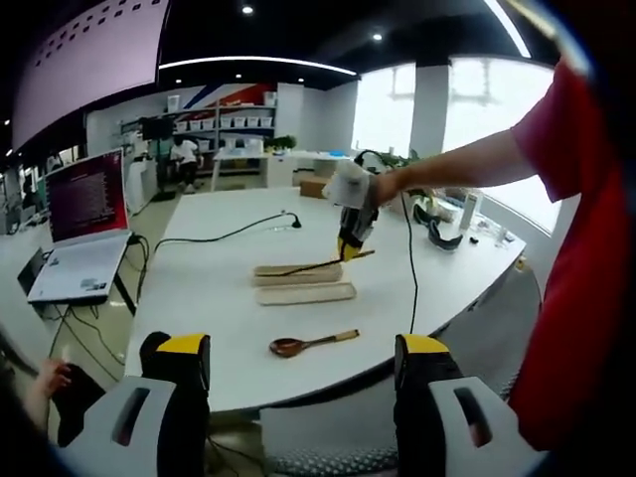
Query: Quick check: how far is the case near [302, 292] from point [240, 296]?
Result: Approx. 5.8 inches
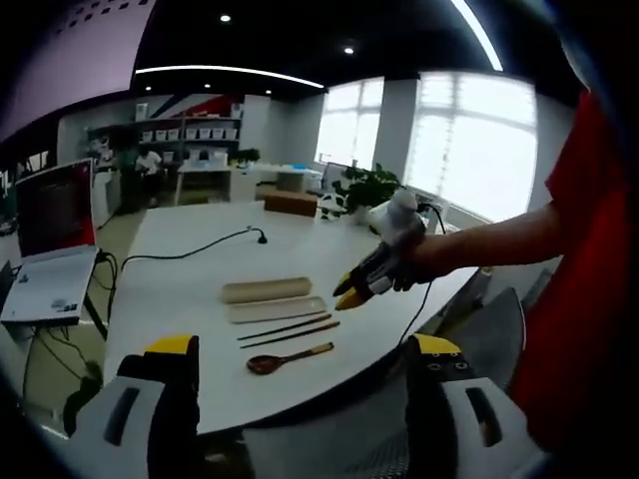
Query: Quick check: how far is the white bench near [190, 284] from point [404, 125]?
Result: Approx. 137.6 inches
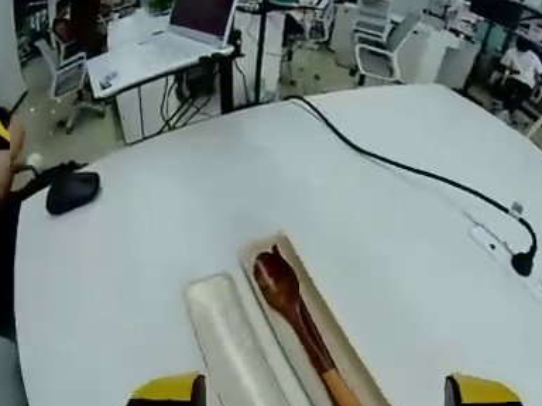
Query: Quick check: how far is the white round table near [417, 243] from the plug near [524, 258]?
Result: Approx. 6.4 inches
